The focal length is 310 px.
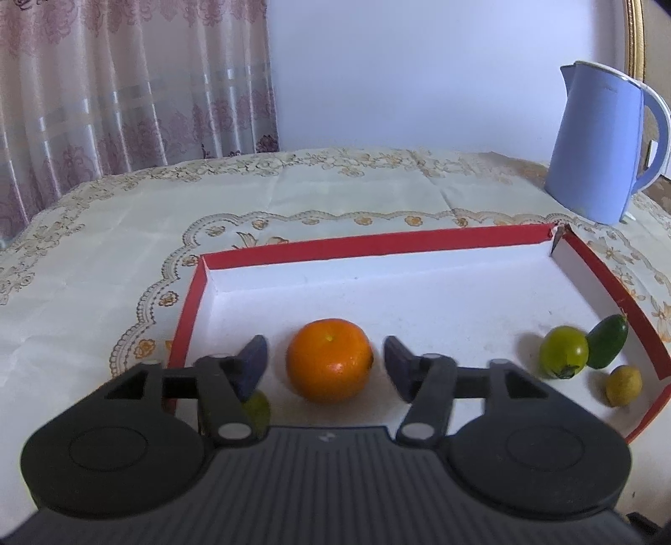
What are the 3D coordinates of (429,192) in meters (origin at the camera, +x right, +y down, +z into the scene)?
(0.128, -0.091, 0.368)

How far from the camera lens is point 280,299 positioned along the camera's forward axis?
0.711 ft

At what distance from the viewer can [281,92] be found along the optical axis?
1.055 metres

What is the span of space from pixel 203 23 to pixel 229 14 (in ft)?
0.347

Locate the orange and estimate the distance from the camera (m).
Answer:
[329,361], 0.141 m

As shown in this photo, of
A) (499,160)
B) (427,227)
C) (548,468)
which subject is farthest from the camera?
(499,160)

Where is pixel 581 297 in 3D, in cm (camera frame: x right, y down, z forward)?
(22.0, 2.8, 20.2)

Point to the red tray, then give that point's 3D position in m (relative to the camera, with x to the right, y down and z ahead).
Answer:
(378,245), at (0.037, -0.014, 0.223)

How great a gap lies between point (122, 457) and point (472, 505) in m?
0.065

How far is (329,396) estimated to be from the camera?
0.461 ft

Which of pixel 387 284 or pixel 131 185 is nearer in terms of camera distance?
pixel 387 284

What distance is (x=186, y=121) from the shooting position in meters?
0.790

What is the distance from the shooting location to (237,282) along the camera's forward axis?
220 mm

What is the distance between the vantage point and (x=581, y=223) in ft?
1.029

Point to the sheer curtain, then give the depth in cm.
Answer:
(126, 84), 60.6 cm

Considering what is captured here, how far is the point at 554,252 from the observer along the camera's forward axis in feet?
0.785

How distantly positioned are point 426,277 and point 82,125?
31.54 inches

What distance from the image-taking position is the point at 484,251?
23.4 centimetres

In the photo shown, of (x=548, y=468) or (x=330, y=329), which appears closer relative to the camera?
(x=548, y=468)

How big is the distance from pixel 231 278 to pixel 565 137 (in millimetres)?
472
